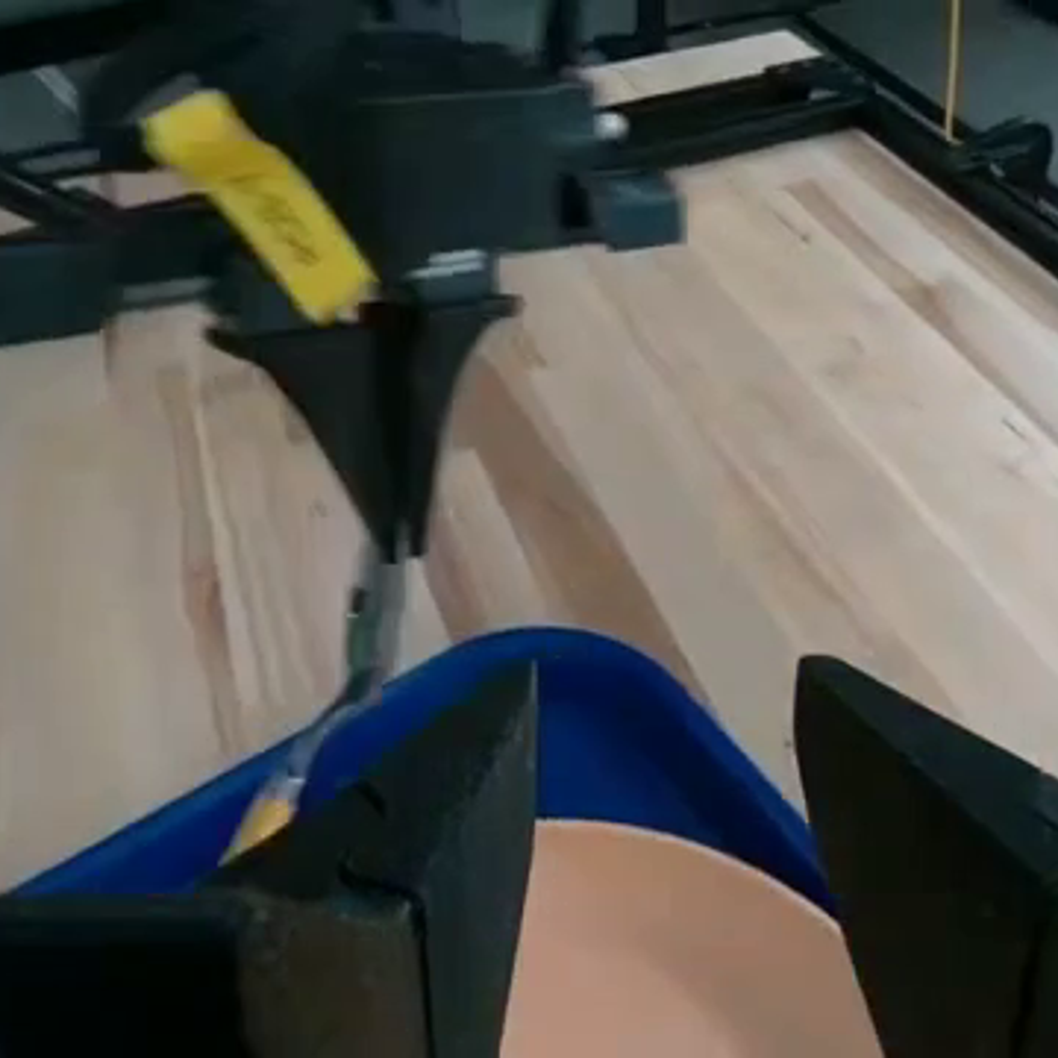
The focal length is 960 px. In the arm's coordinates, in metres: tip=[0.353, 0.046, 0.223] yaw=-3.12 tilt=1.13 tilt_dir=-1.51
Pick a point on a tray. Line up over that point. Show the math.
Tray: at (645, 765)
Where the gripper would land: below the image
Error right in the image ≈ -0.004 m
Error up in the image ≈ 0.126 m
Image right, in the arm's axes = (cos(yaw), sin(yaw)) = (cos(-3.12), sin(-3.12)) = (-1.000, -0.022)
Image up, in the arm's axes = (-sin(yaw), cos(yaw)) = (0.022, -1.000)
Move = error right · image right + error up · image up = -0.004 · (-1.000, -0.022) + 0.126 · (0.022, -1.000) = (0.007, -0.126) m
Target = tip + move = (0.353, 0.046) + (0.007, -0.126) = (0.360, -0.080) m
Distance to move = √(0.007² + (-0.126)²) = 0.126 m
Lined up before the move (within 0.02 m)? 0.126 ≥ 0.02, so no
